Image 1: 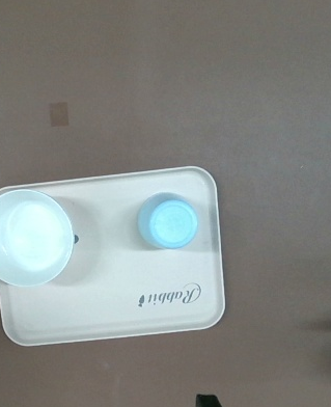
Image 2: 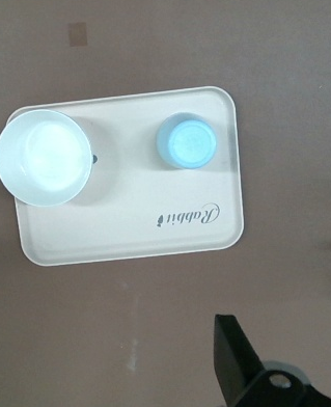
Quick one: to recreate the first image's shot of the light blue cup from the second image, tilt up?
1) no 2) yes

2

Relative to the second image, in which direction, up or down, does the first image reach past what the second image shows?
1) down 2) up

2

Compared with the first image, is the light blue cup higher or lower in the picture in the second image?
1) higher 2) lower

1

